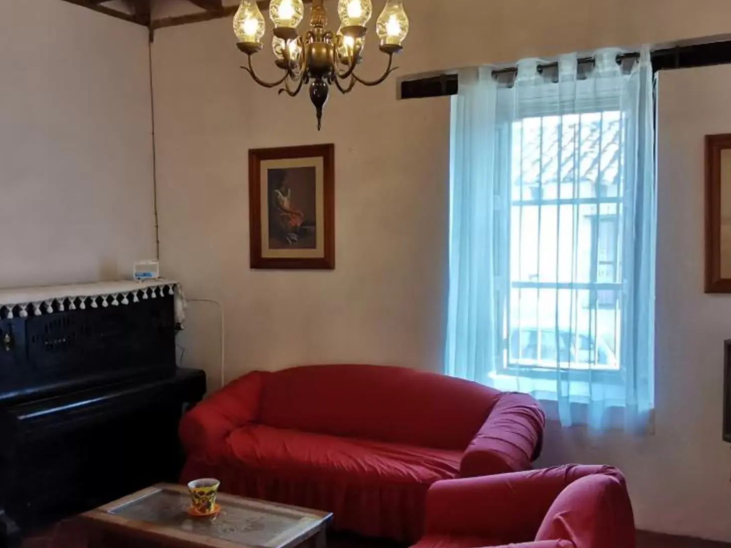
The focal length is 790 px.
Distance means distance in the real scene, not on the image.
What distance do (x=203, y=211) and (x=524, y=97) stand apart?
2.10 m

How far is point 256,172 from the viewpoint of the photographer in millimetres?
4782

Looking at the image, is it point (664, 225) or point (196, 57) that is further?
point (196, 57)

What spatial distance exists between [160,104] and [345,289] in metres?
1.73

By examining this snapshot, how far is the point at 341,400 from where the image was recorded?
4282 mm

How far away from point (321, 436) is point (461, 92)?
193 centimetres

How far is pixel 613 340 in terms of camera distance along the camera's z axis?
3817 mm

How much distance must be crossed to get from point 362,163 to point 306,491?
1.83m

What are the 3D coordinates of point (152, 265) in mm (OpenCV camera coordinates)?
(-1291, -49, 4788)

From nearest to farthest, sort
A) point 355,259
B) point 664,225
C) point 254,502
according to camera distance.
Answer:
point 254,502, point 664,225, point 355,259

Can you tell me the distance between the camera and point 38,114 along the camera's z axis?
4.33m

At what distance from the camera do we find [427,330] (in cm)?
434

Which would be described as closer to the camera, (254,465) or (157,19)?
(254,465)

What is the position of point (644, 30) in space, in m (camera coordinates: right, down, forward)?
(1.31, -1.14, 3.80)

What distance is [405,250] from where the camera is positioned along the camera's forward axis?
4.39 m

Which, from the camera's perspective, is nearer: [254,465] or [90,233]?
[254,465]

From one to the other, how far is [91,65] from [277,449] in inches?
99.2

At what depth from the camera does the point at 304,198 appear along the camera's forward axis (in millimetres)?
4647

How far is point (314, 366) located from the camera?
4.49 m

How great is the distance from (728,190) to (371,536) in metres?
2.28

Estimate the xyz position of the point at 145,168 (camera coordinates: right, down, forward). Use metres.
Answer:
(-1.40, -0.67, 5.04)

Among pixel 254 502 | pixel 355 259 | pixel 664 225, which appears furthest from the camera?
pixel 355 259

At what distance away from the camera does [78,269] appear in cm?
458
